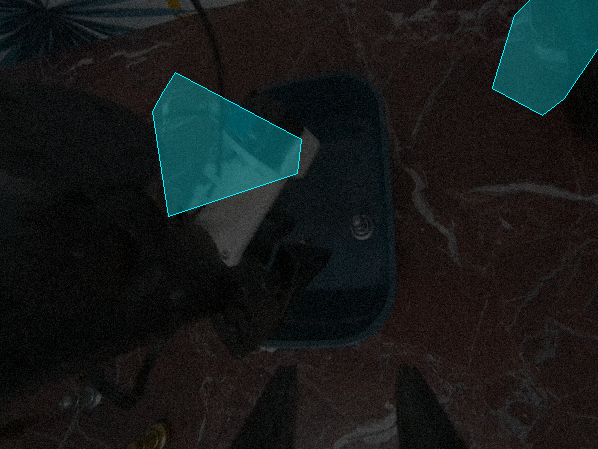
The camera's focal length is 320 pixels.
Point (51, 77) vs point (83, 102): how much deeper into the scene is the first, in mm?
Something like 462 millimetres.
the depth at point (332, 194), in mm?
About 362 millimetres from the camera.
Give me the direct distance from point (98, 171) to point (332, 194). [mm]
Close to 270 millimetres.
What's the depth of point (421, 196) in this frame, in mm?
329 millimetres from the camera.
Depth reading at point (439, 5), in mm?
Close to 368 millimetres.
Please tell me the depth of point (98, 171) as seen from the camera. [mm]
It's about 113 millimetres away.
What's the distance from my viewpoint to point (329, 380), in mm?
Roughly 326 millimetres.
